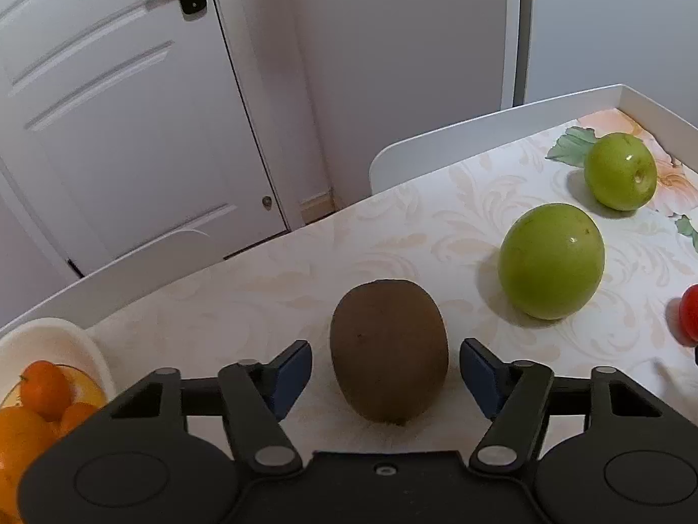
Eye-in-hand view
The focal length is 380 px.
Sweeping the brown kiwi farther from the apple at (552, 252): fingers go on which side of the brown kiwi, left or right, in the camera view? Right.
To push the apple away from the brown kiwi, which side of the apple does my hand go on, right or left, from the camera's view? Left.
